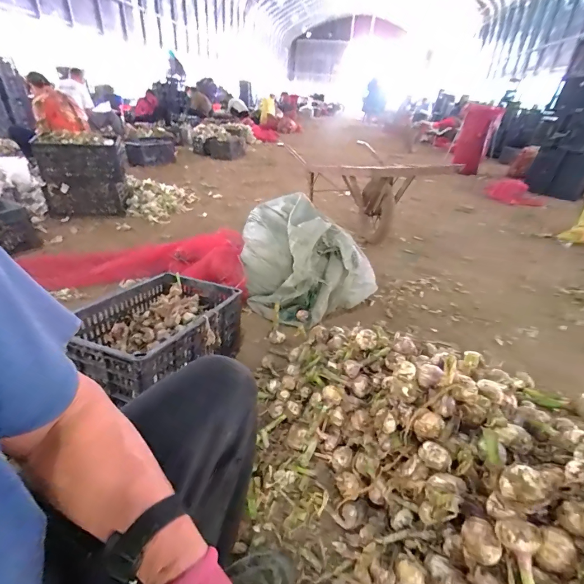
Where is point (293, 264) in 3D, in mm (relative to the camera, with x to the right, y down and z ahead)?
(5, -104, 1210)

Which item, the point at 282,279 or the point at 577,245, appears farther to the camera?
the point at 577,245

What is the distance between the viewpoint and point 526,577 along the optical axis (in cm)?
44.2

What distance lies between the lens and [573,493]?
1.511 feet

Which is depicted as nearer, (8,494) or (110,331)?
(8,494)

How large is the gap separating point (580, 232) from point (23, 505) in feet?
9.54

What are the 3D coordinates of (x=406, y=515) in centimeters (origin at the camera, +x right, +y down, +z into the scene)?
(23.0, 44.7, 64.4)

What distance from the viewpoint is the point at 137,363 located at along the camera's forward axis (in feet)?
2.21

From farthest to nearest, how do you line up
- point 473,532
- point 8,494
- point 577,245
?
point 577,245, point 473,532, point 8,494

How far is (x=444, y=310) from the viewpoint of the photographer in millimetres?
1478

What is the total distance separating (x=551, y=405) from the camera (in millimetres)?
840

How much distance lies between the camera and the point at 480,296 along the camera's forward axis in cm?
158.5

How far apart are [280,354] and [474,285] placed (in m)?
1.17

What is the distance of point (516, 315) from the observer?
141.0cm

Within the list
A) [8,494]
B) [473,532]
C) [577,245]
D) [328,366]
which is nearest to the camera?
[8,494]

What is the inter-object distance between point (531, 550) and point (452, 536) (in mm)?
163

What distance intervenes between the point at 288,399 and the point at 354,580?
403 millimetres

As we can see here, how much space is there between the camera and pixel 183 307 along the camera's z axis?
1034 millimetres

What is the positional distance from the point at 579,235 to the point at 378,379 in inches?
88.43

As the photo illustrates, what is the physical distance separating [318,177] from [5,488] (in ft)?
8.10

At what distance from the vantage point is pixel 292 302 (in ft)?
4.63

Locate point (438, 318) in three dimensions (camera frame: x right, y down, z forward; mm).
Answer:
(644, 117, 1412)

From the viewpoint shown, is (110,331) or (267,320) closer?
(110,331)
